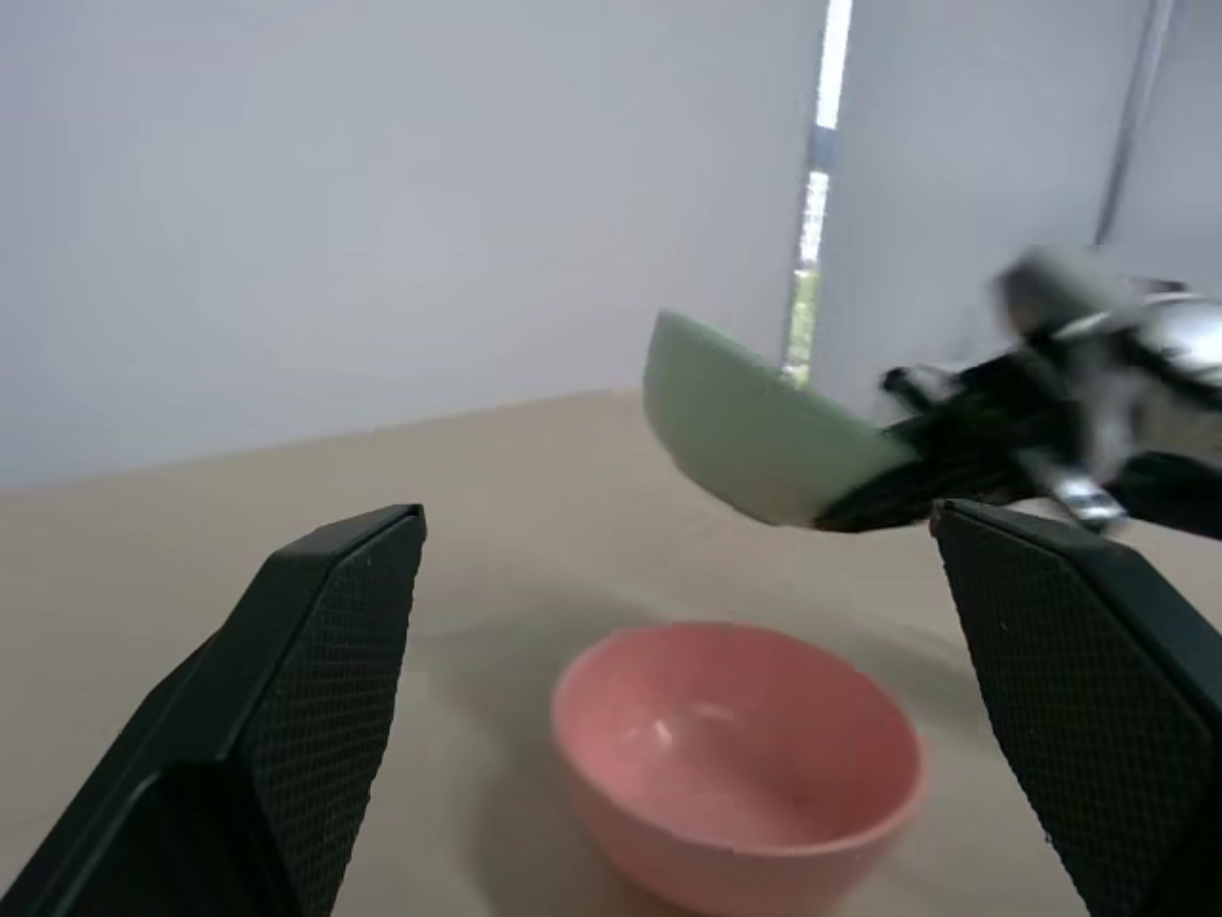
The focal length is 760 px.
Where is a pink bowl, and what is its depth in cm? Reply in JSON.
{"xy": [745, 772], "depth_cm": 30.9}
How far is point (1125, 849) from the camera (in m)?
0.064
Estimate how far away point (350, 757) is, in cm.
7.4
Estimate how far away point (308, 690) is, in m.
0.066
